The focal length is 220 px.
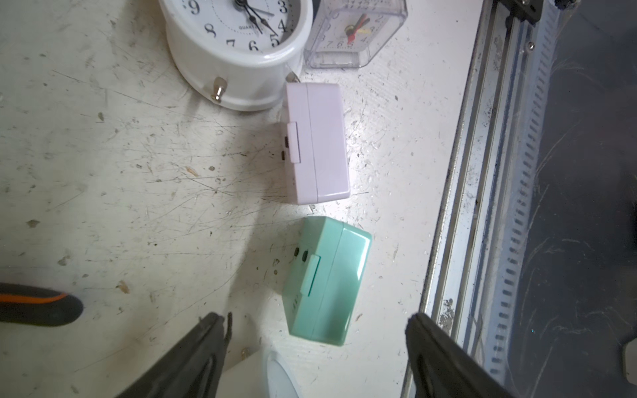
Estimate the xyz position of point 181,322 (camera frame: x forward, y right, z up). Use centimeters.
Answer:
(14.2, -8.7, -7.4)

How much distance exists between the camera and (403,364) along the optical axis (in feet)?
0.655

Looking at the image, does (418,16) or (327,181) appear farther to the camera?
(418,16)

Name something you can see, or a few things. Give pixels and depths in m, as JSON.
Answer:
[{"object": "mint clock", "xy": [327, 276], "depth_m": 0.117}]

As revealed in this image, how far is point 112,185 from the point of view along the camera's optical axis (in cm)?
13.2

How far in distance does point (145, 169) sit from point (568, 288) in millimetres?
465

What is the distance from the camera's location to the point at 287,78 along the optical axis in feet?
0.455

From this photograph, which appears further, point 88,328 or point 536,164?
point 536,164

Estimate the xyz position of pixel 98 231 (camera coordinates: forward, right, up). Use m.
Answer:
(0.129, -0.128, -0.018)

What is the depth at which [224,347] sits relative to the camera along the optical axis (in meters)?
0.096

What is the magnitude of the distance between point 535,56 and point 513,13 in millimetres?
57

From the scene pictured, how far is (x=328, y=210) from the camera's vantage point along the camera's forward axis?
0.179 m

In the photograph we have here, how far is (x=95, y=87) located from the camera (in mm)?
131

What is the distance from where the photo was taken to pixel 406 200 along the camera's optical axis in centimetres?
20.5

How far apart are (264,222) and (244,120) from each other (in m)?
0.070

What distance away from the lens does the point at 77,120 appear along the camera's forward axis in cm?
12.7

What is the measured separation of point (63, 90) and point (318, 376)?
0.243m

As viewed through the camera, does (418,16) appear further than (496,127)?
No
